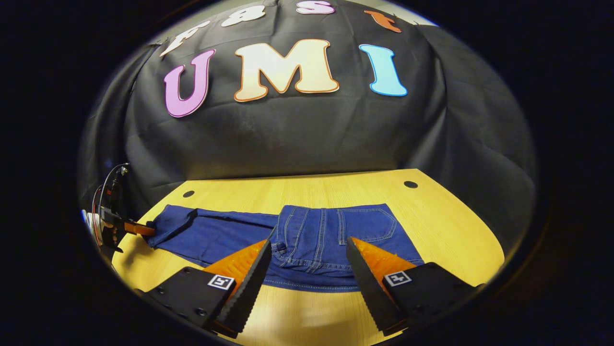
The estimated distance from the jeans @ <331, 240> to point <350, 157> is 0.409 m.
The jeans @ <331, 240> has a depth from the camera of 0.256 m.
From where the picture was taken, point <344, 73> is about 0.427 m away.
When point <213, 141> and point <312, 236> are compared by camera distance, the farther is point <213, 141>.
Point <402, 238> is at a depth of 0.223 m.
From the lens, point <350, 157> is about 0.580 m away.
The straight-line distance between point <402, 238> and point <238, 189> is 0.560 m.
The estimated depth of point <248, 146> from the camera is 0.533 m.
